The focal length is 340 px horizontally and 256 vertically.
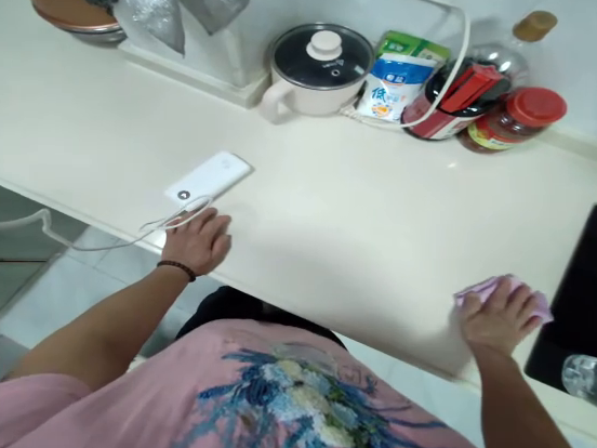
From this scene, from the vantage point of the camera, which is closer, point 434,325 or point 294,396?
point 294,396

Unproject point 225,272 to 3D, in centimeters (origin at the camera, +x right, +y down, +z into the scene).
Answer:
(-12.4, 10.5, 58.9)

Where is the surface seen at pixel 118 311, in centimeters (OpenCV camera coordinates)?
(-18.6, 11.8, 36.1)

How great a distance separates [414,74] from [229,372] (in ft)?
2.11

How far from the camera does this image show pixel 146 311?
40.8 centimetres

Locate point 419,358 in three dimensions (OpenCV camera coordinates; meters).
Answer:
(0.192, 0.281, 0.599)

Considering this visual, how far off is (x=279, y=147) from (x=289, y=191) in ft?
0.38

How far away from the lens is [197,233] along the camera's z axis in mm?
555

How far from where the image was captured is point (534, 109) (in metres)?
0.52

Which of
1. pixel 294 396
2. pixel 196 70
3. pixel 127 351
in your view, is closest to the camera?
pixel 294 396

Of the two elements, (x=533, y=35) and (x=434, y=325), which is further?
(x=434, y=325)

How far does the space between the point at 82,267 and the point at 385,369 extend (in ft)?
4.43

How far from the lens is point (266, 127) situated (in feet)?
2.07

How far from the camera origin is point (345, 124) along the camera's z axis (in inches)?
25.66

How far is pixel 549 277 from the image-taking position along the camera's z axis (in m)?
0.66

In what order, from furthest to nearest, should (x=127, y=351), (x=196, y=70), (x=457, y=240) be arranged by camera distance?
(x=457, y=240), (x=196, y=70), (x=127, y=351)

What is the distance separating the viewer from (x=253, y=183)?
2.059ft

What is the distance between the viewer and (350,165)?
663 millimetres

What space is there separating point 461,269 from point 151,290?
51.9 cm

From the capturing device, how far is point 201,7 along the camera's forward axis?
38.9 centimetres

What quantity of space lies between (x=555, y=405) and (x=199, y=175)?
0.73 metres

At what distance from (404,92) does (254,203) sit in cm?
38.3
